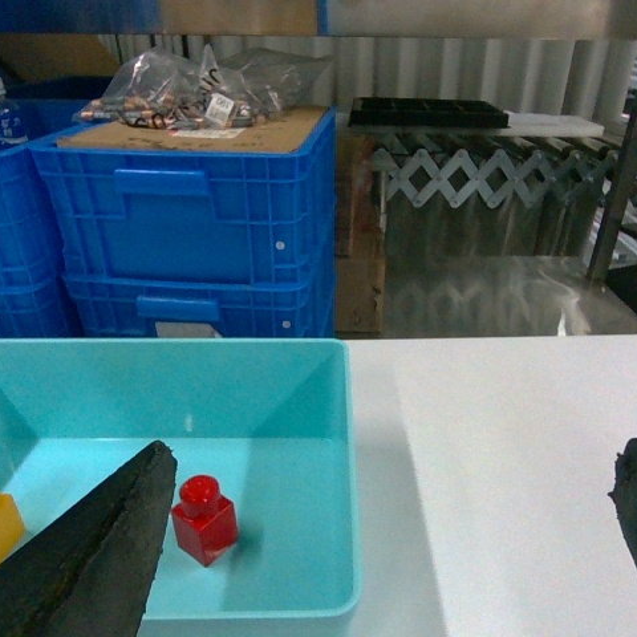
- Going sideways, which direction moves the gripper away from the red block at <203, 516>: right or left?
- right
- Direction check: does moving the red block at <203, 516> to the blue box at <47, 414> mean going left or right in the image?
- left
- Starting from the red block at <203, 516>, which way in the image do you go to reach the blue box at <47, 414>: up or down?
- up
